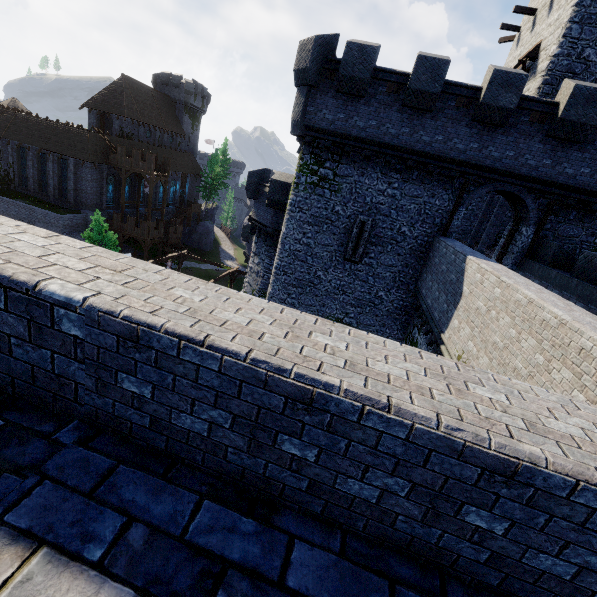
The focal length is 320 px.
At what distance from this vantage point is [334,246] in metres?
17.2

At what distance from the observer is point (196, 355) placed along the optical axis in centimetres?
196

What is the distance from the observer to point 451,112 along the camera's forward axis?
14.0 meters

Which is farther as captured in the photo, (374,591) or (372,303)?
(372,303)

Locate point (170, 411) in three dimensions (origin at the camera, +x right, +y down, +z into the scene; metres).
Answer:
(-0.87, 0.76, 2.14)

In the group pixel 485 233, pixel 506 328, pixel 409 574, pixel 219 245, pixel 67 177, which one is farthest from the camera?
pixel 219 245

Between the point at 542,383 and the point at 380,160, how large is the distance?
13015 mm

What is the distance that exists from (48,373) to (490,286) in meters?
8.99

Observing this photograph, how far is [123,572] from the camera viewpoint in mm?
1643

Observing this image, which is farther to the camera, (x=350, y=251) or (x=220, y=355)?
(x=350, y=251)

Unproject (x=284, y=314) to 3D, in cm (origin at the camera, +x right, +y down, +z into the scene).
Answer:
(-12, 13, 260)

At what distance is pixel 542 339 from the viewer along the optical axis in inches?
223

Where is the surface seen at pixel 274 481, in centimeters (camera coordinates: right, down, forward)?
(-16, 122, 213)

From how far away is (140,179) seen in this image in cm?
4144

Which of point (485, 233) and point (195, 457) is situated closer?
point (195, 457)

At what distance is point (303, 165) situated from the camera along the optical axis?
16.4 m

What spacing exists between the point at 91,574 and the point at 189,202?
63.7 meters

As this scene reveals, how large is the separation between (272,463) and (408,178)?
16043 millimetres

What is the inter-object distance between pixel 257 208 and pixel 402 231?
1109 cm

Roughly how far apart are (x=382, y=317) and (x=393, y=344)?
15781 millimetres

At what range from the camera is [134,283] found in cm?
244

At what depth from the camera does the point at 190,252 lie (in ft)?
182

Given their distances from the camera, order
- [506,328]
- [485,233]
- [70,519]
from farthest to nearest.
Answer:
1. [485,233]
2. [506,328]
3. [70,519]
